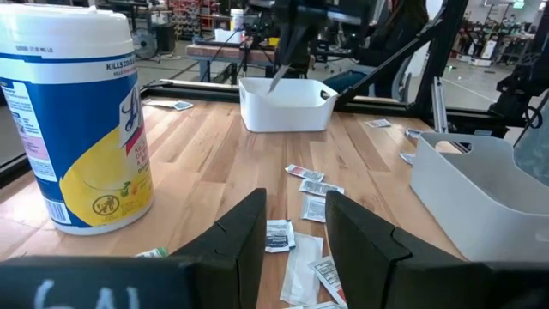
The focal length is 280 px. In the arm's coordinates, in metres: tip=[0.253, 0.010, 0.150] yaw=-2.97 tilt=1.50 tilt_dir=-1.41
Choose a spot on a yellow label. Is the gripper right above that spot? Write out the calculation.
Yellow label: at (103, 184)
Going straight down, the gripper lands: below the picture
Gap right in the picture ≈ -0.177 m
Gap up in the picture ≈ 0.146 m
Picture right, in the arm's axes = (cos(yaw), sin(yaw)) = (cos(-2.97), sin(-2.97)) = (-0.985, -0.171)
Picture up, in the arm's axes = (-sin(yaw), cos(yaw)) = (0.171, -0.985)
Move = gap right · picture right + gap up · picture up = -0.177 · (-0.985, -0.171) + 0.146 · (0.171, -0.985) = (0.199, -0.114) m
New position = tip + move = (0.253, 0.010) + (0.199, -0.114) = (0.452, -0.104) m
Length of the move = √(0.199² + (-0.114)²) = 0.229 m
Lined up (within 0.02 m)? 0.229 ≥ 0.02, so no
